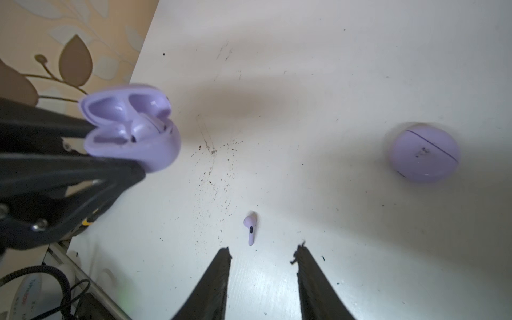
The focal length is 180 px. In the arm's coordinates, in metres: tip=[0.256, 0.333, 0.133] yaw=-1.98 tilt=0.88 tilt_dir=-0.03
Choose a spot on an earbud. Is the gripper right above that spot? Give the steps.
Earbud: at (249, 221)
Going straight down, the gripper lands at: (306, 238)
Gap right in the picture: about -0.066 m
Gap up in the picture: about 0.017 m
Picture right, in the arm's axes = (cos(yaw), sin(yaw)) = (cos(-1.98), sin(-1.98)) = (-0.398, -0.917)
Picture up, in the arm's axes = (-sin(yaw), cos(yaw)) = (0.917, -0.398)
Move = gap right * picture right + gap up * picture up = -0.066 * (-0.398, -0.917) + 0.017 * (0.917, -0.398) = (0.042, 0.054) m
Target = tip + move = (0.256, 0.333) + (0.042, 0.054) = (0.298, 0.387) m
Distance to move = sqrt(0.042^2 + 0.054^2) = 0.068 m
Lined up (within 0.02 m)? 0.068 >= 0.02, so no
